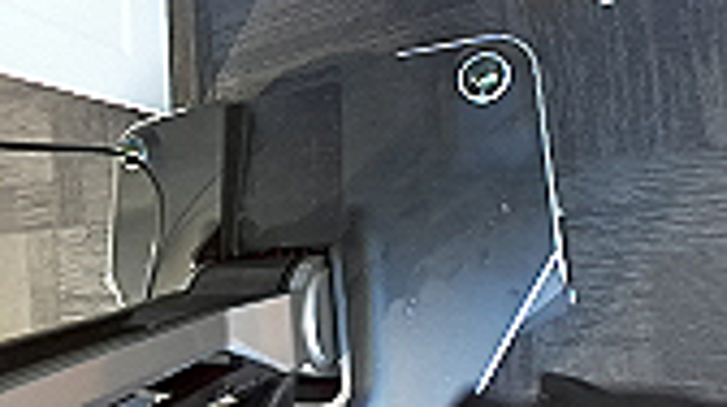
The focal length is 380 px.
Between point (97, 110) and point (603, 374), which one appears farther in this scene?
point (97, 110)

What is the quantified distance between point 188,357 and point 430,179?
0.980ft

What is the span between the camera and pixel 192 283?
1.441 ft

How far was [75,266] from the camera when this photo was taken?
41.44 inches

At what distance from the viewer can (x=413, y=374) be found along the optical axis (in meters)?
0.41

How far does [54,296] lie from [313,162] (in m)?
1.04

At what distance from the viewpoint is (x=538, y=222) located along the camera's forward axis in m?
0.39

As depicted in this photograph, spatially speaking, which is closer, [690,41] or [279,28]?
[690,41]

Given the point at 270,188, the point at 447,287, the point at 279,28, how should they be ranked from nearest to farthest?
the point at 447,287
the point at 270,188
the point at 279,28

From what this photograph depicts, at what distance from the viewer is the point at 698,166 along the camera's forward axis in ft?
1.85

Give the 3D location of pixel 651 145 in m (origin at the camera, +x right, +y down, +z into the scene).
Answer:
(0.468, -0.097, 0.588)

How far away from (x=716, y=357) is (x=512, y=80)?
53.5 centimetres

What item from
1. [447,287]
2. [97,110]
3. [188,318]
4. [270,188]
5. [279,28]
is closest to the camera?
[188,318]

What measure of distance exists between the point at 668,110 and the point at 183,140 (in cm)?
75.7

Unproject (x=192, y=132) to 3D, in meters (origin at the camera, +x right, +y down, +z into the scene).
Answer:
(-0.249, -0.116, 0.584)

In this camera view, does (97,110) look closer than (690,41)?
No

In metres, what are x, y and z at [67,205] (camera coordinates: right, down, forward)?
(-0.810, -0.004, 1.062)

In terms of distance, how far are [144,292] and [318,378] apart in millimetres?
303

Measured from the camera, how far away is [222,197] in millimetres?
547

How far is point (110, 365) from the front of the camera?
8.58 inches

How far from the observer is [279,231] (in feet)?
1.74

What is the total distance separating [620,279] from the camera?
59.9 centimetres

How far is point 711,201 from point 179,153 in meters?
0.81
